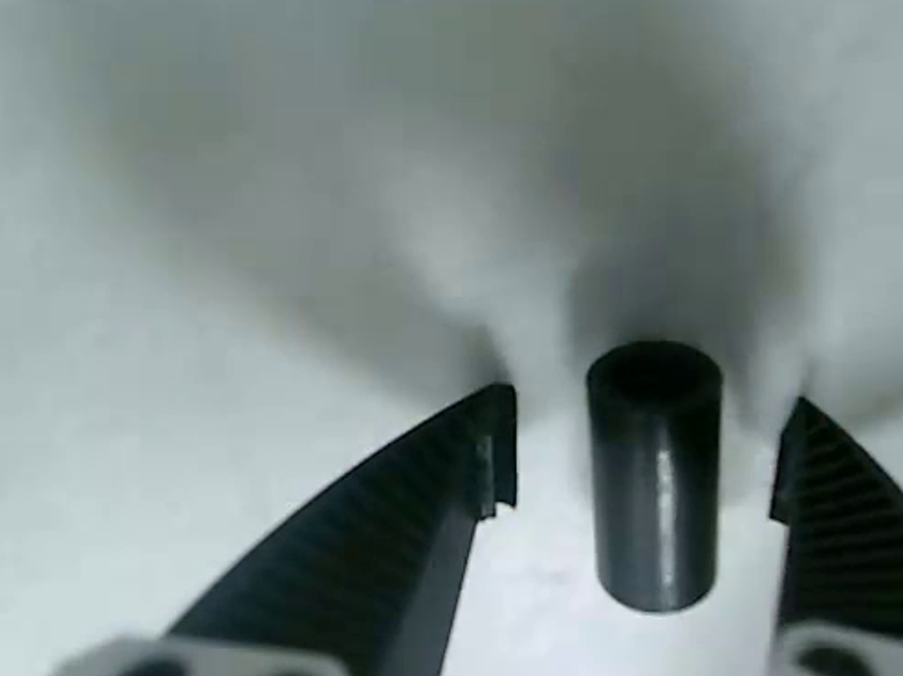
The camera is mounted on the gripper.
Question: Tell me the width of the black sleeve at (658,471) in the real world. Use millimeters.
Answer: around 17 millimeters

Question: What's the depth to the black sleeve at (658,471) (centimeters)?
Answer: around 10.8 centimeters

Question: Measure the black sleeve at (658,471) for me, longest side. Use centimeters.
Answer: around 3.9 centimeters

